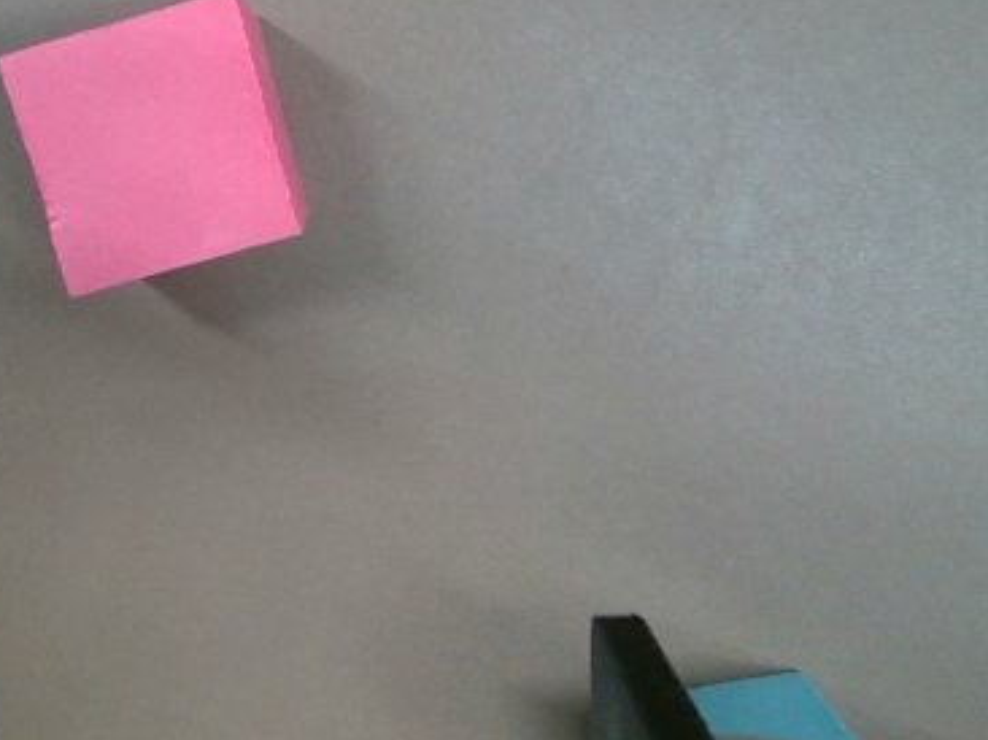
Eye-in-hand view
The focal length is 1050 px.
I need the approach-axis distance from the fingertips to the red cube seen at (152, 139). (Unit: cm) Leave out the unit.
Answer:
9.3
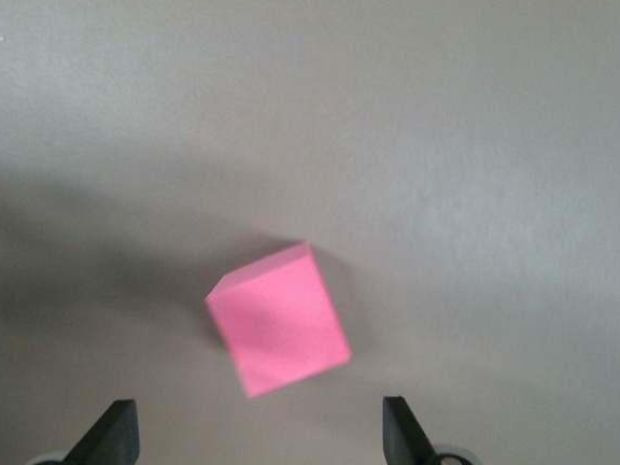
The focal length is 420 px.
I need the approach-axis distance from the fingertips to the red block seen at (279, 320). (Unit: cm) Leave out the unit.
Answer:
5.6
